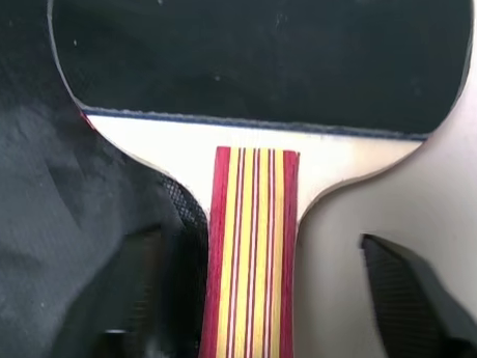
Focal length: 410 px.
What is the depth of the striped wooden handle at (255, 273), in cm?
12.3
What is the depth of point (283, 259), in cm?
12.4
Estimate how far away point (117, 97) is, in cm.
14.4
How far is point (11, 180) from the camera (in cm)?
14.7
